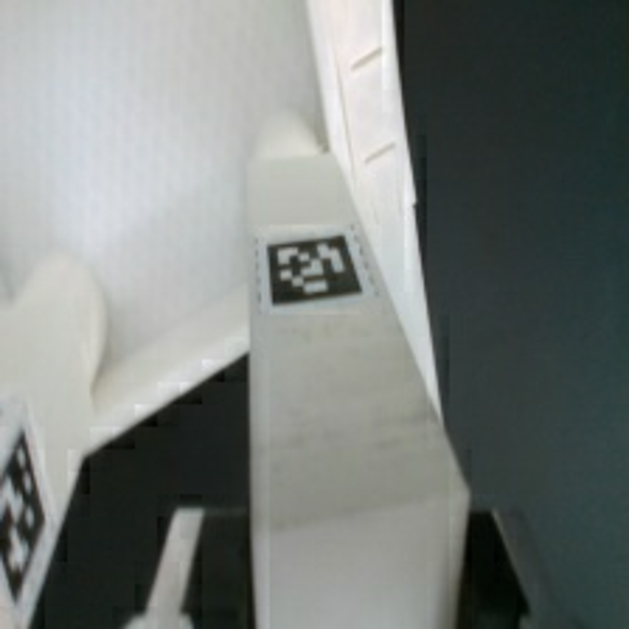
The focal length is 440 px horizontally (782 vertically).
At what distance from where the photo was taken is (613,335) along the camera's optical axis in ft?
0.773

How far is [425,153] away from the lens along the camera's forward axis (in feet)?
0.655

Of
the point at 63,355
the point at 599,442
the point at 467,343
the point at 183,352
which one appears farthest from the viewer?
the point at 599,442

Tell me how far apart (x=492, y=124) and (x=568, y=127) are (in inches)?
1.44

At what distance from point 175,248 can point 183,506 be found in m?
0.083

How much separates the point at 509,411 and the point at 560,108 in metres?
0.091

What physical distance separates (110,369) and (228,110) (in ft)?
0.283

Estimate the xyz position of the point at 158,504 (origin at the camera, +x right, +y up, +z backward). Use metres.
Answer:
(-0.083, -0.057, -0.230)

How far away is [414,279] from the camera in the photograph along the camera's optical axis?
180 mm

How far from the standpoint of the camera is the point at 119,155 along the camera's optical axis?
0.599ft

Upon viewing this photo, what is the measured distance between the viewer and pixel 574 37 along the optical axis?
194 millimetres

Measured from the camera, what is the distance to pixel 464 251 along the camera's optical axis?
0.214m

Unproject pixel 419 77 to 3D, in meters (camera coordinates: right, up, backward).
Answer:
(0.043, 0.056, -0.191)

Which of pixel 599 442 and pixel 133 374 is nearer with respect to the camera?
pixel 133 374

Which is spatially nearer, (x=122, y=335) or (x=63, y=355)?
(x=63, y=355)

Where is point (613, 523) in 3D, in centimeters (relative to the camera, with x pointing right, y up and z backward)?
(18.0, -7.4, -27.1)

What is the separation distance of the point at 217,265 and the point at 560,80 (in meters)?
0.159

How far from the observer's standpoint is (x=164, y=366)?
0.185 m

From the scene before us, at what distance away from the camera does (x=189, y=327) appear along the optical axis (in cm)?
19.7

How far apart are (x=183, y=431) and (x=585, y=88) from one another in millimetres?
209

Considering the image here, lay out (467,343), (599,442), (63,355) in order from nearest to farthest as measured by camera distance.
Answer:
1. (63,355)
2. (467,343)
3. (599,442)

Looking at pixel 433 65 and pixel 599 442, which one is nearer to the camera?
pixel 433 65

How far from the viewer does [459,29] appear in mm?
188
